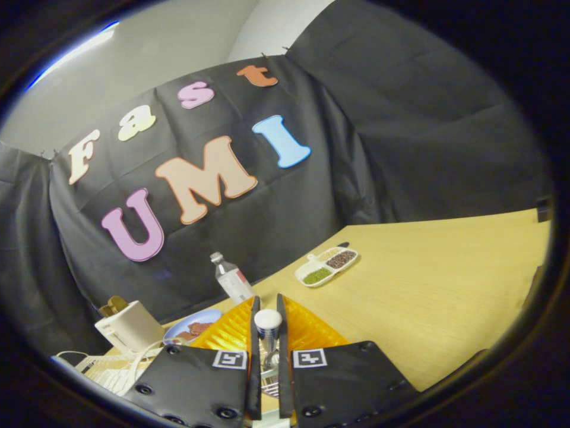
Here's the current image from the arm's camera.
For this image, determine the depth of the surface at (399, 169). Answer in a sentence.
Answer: The camera is separated from the surface at (399, 169) by 28.1 inches.
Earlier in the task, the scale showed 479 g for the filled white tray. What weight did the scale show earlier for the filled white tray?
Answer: 479 g
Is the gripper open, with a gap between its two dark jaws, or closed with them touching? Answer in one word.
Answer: Open
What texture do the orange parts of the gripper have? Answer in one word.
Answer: Ridged
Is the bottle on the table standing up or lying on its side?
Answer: The bottle is standing upright.
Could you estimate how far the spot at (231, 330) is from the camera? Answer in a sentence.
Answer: The distance between the lens and the spot at (231, 330) is 3.2 inches.
